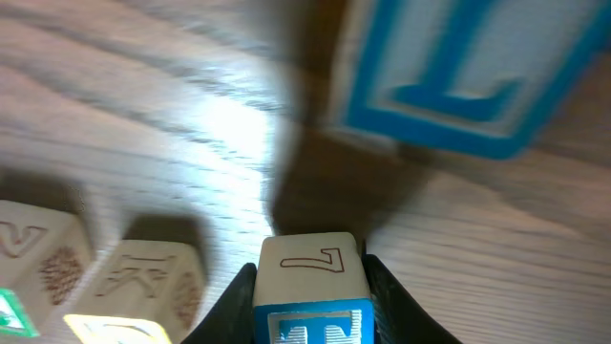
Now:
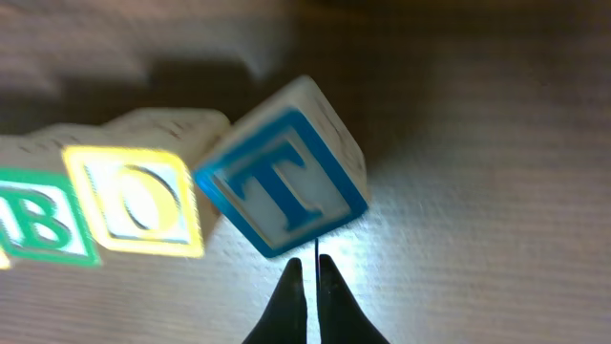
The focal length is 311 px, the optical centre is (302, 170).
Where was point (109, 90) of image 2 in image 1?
[38, 182]
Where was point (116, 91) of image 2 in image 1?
[45, 184]
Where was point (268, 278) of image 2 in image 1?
hidden
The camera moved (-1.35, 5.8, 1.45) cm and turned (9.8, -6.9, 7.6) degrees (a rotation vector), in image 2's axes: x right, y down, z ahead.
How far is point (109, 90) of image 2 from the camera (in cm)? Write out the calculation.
In image 1: (38, 182)
Lens distortion: small
With the camera's turn undone = (38, 182) rotated by (-9.8, 6.9, -7.6) degrees = (97, 263)
Parallax in y = 263 − 90 = 173 px
Pixels from centre = 263 − 170 = 93 px
Depth = (focal length × move down − pixels from centre × move ahead) ÷ parallax = (311 × 5.8 − 93 × 1.45) ÷ 173 = (1803.8 − 134.85) ÷ 173 = 1668.95 ÷ 173 = 9.6 cm
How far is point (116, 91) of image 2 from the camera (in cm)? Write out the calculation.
In image 1: (45, 184)
Lens distortion: small
With the camera's turn undone = (45, 184) rotated by (-9.8, 6.9, -7.6) degrees = (103, 265)
Parallax in y = 265 − 91 = 174 px
Pixels from centre = 265 − 170 = 95 px
Depth = (focal length × move down − pixels from centre × move ahead) ÷ parallax = (311 × 5.8 − 95 × 1.45) ÷ 174 = (1803.8 − 137.75) ÷ 174 = 1666.05 ÷ 174 = 9.6 cm
